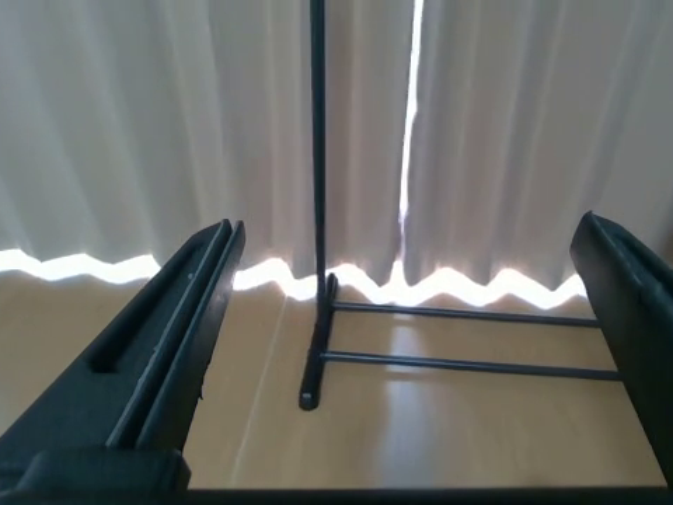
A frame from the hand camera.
Q1. What's the distance to pixel (x=45, y=155) from the camera position?
A1. about 110.3 cm

Q2. Is pixel (x=143, y=241) more remote from the camera than pixel (x=303, y=119)? Yes or no?
A2. yes

Q3. How much is the distance from pixel (x=59, y=119) to pixel (x=143, y=241)?
A3. about 33.1 cm

Q4. What is the depth value of pixel (x=59, y=119)?
A4. about 103.7 cm

Q5. How far would I have to move to get from pixel (x=599, y=354) to pixel (x=45, y=155) in a straight line?
A5. about 134.5 cm

Q6. Please verify whether the lens is less than 240 cm from pixel (x=599, y=354). Yes or no?
A6. yes

Q7. What distance is pixel (x=244, y=212) from the camera at?
A7. about 112.5 cm

Q8. Distance from pixel (x=244, y=212) to pixel (x=63, y=354)?
A8. about 50.2 cm

